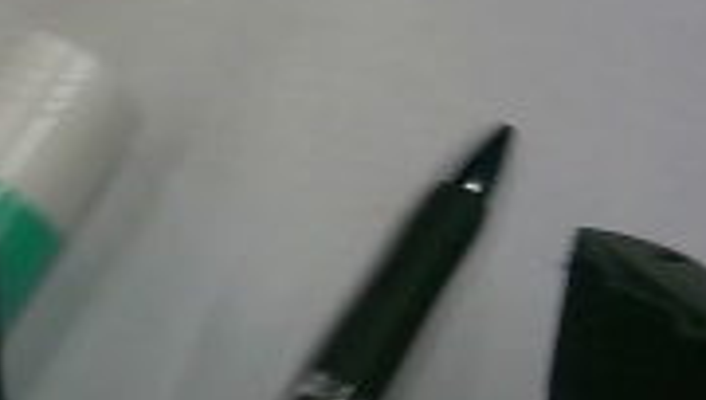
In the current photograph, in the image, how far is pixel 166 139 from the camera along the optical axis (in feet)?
0.51

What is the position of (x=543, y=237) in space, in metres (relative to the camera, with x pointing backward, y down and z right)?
(-0.157, 0.007, 0.032)

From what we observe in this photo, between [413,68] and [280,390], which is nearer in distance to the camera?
[280,390]

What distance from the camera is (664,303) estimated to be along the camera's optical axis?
0.09 m

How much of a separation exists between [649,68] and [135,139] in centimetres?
9.6

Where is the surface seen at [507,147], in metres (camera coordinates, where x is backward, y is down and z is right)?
(-0.162, -0.009, 0.027)

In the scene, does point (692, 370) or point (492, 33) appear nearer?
point (692, 370)

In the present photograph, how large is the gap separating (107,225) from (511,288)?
0.233 ft

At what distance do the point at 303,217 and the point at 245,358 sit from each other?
0.090 feet

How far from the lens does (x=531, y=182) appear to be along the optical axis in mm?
160

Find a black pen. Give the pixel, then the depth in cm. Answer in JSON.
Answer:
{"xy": [370, 354], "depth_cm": 14.1}

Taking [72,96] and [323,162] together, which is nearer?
[72,96]

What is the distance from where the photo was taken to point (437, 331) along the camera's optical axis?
0.15 metres

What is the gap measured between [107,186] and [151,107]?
1.7 cm

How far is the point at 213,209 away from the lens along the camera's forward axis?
0.493ft

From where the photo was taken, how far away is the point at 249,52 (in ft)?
0.53

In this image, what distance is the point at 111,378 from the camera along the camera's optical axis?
0.449 feet

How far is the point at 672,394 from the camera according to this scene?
0.273 feet
